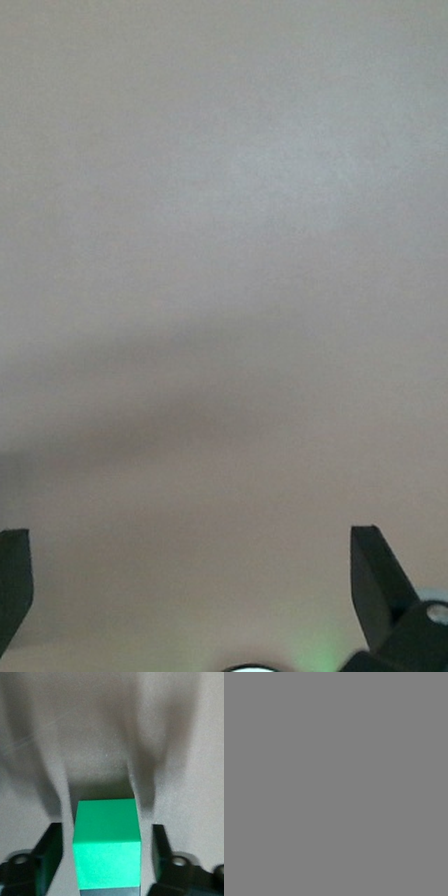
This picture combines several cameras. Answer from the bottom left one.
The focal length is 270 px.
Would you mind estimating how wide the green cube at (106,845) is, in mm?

31

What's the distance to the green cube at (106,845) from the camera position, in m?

0.120

